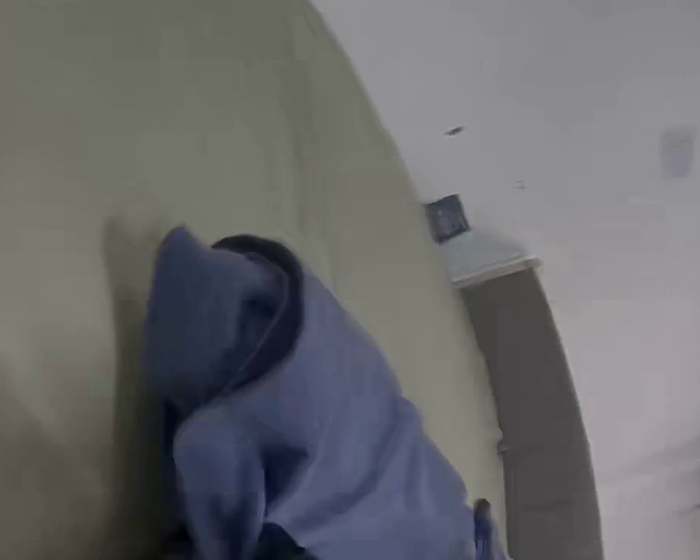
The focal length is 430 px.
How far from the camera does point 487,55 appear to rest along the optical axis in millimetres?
1007

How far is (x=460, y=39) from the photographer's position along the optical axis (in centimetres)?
97.2

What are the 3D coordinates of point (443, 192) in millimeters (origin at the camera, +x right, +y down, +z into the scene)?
(307, -282, 1364)

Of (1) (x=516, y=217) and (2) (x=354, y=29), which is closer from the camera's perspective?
(2) (x=354, y=29)

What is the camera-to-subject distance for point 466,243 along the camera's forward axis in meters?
1.548

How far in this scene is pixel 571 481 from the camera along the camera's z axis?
39.80 inches

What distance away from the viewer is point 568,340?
83.95 inches

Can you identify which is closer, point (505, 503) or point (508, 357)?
point (505, 503)

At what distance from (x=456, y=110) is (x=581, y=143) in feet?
1.456

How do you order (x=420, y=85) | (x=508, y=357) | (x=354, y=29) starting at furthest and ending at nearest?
(x=508, y=357) > (x=420, y=85) > (x=354, y=29)

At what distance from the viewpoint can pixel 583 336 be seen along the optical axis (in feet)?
6.923

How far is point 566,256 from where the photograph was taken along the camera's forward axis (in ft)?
5.338

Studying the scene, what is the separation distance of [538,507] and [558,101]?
1.101m

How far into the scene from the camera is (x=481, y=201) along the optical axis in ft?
4.585

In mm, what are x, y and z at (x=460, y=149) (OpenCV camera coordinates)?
(340, -389, 1237)

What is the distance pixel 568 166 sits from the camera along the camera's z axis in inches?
50.69

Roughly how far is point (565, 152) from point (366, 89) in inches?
26.06

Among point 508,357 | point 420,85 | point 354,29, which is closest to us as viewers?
point 354,29

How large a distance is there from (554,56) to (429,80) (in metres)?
0.364

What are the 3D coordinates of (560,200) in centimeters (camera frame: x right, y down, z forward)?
(74.4, -29.1, 140.2)

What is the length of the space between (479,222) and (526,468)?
2.649ft

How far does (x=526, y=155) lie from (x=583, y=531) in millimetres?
1067

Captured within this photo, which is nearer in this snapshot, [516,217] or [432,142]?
[432,142]
